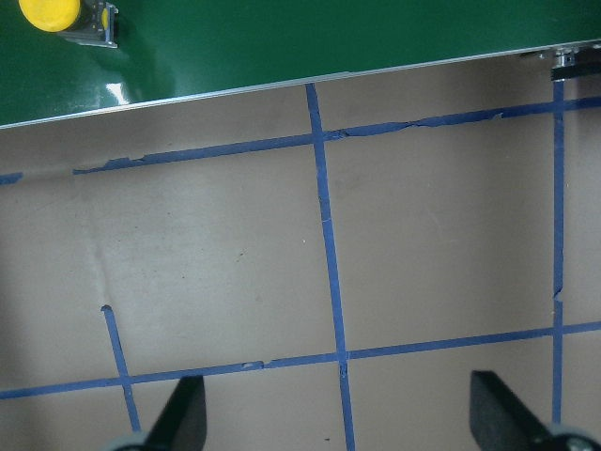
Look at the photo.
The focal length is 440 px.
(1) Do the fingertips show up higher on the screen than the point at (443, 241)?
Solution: No.
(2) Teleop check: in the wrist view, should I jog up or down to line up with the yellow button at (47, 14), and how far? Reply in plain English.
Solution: Offset is 18.7 cm up.
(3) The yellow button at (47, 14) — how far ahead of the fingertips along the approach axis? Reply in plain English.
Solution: Approx. 15.1 cm.
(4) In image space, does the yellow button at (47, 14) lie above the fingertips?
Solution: Yes.
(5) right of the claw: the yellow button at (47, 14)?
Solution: no
